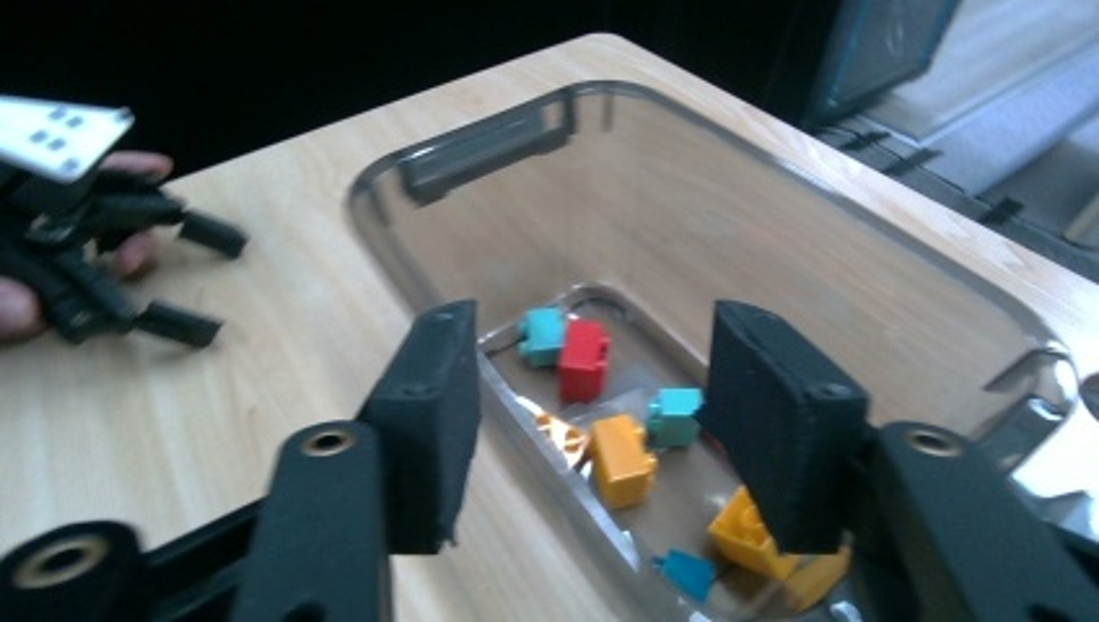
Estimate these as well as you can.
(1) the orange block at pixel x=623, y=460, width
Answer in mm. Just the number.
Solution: 28
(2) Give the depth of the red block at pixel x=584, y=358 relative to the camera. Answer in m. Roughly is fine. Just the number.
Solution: 0.29
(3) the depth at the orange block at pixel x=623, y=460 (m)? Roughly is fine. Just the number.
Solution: 0.25
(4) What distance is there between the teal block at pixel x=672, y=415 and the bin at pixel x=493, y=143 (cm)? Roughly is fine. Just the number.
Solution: 16
